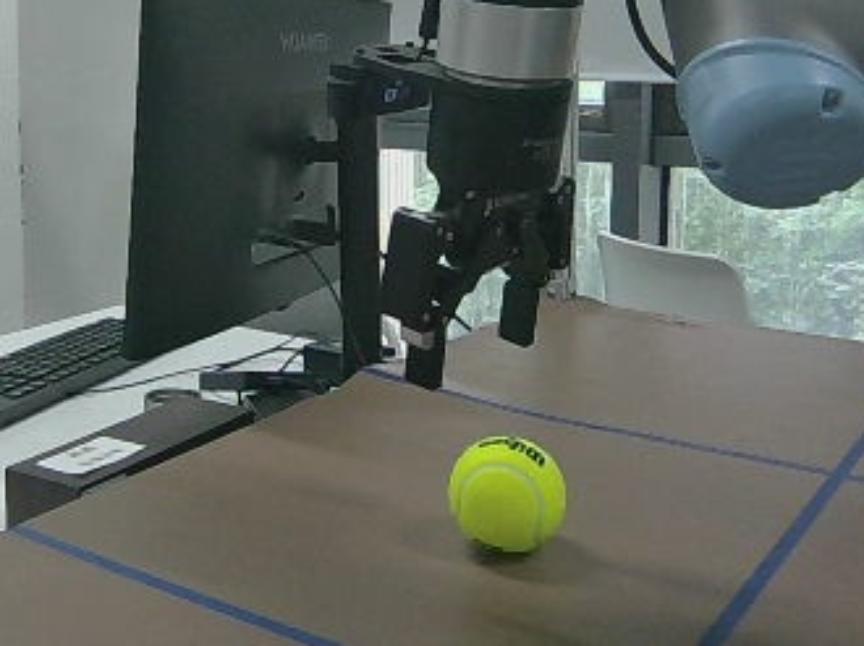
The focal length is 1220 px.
Prompt: Quick check: width of the ball at (504,479)? I need it in millimeters. Leave out the unit.
Response: 67

